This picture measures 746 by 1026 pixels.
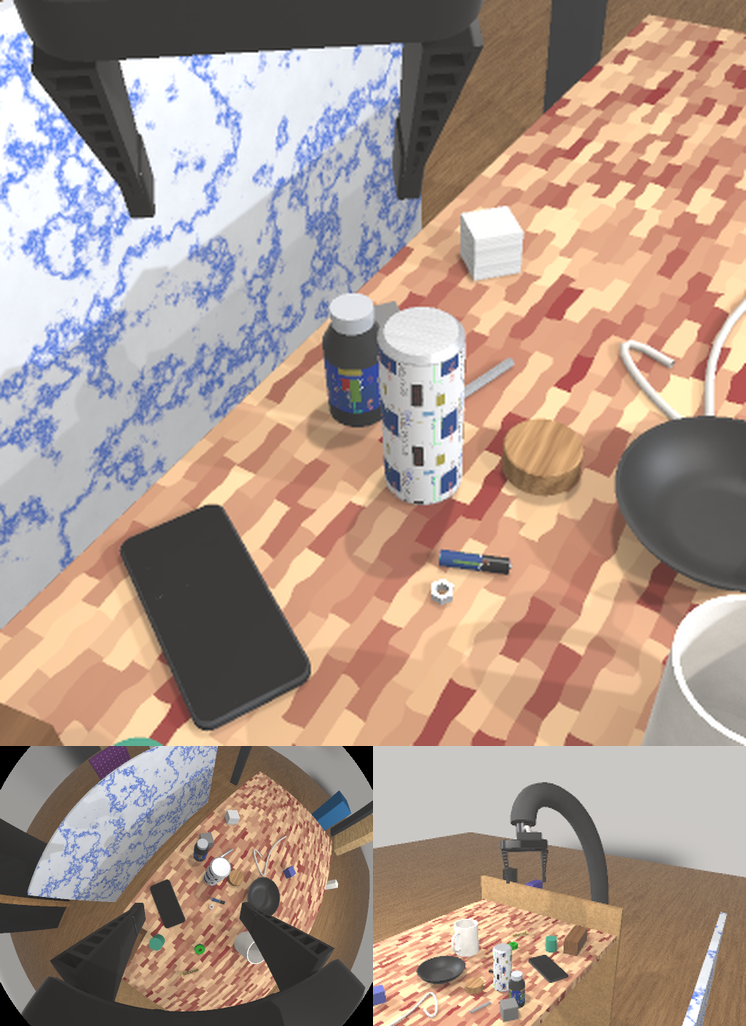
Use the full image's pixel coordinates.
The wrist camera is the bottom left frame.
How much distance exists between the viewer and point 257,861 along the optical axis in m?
0.436

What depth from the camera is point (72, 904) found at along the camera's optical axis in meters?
1.057

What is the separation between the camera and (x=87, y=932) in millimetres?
1016

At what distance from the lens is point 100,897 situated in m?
0.799

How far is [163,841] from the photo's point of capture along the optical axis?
3.586ft

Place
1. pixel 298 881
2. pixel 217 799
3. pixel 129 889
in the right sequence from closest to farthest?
pixel 298 881 < pixel 129 889 < pixel 217 799

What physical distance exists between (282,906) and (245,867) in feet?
0.713

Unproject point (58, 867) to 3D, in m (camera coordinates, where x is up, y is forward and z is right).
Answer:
(0.076, 0.363, -0.548)

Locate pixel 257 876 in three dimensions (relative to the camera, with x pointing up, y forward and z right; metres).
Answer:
(0.033, 0.428, 0.260)

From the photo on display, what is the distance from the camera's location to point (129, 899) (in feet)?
3.475

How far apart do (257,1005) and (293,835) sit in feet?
2.385

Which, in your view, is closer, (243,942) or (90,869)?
(243,942)

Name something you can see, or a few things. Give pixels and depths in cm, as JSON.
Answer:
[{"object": "phone", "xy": [167, 904], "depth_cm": 41.2}, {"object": "gear", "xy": [199, 951], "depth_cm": 38.4}, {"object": "bottle", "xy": [201, 850], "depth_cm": 35.7}, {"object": "cylinder", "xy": [157, 942], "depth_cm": 35.8}, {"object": "battery", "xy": [218, 900], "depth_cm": 40.9}, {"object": "mug", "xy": [244, 946], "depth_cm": 32.1}]

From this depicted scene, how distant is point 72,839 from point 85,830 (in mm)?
68

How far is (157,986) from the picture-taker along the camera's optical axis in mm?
377

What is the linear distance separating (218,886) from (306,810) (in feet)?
2.731

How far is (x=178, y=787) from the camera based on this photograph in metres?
0.668

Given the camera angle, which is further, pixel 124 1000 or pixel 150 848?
pixel 150 848
